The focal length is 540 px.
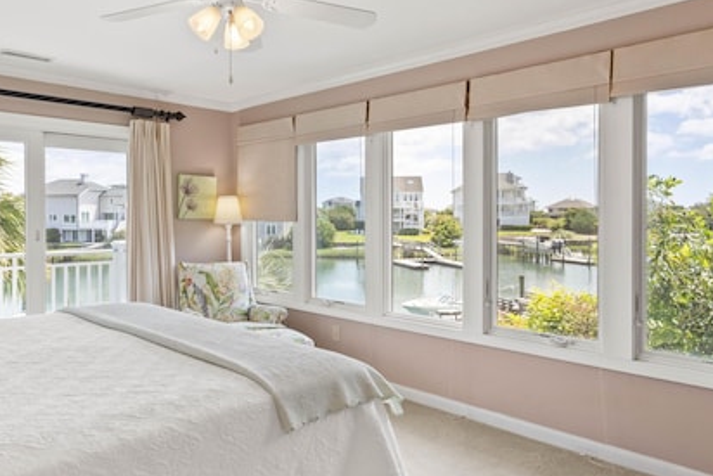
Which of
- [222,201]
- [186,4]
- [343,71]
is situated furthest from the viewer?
[222,201]

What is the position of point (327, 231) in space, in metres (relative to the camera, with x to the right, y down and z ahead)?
(-0.27, -0.07, 4.73)

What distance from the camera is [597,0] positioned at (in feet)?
9.82

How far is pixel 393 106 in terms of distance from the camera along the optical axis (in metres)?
4.03

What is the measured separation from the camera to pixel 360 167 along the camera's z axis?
176 inches

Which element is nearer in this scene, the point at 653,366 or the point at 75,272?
the point at 653,366

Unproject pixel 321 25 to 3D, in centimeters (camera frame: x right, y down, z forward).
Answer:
(-22, -129, 320)

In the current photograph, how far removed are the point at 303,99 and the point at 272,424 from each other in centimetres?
349

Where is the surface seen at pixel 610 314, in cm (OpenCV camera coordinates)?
(138, 41, 321)

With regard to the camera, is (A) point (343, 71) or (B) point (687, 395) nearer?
(B) point (687, 395)

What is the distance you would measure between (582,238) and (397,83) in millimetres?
1689

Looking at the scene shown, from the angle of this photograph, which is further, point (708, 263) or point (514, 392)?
point (514, 392)

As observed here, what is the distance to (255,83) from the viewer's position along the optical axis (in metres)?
4.58

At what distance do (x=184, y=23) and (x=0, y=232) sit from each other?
2387 mm

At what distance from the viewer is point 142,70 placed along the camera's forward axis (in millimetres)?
3980

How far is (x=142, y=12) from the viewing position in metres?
2.17

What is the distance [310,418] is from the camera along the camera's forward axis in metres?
1.88

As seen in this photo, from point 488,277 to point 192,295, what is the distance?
242cm

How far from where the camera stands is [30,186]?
401 centimetres

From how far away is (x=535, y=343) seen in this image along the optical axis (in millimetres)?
3512

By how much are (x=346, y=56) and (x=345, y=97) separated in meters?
0.56

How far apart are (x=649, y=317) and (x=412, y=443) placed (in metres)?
1.49

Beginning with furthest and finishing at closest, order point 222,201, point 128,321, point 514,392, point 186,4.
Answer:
point 222,201 > point 514,392 > point 128,321 > point 186,4
